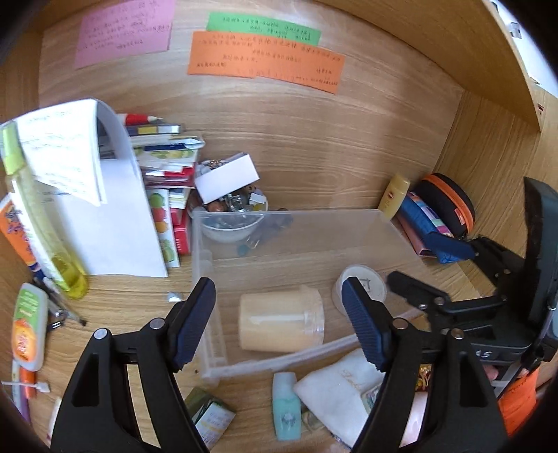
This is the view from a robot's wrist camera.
Is the gap between the camera and the cream cylindrical jar at 281,322 smaller than 3.1 inches?
No.
Is the gap between the camera and the surface at 222,328 smaller than 10 inches?
Yes.
Is the gap between the camera and the surface at 387,238 smaller than 30 inches?
Yes.
Is the gap between the camera and the surface at 385,216 smaller than 20 inches?
Yes.
Is the gap between the camera and the surface at 287,68 smaller than 15 inches?
Yes.
Is the gap between the camera and the surface at 283,102 smaller than 15 inches?
Yes.
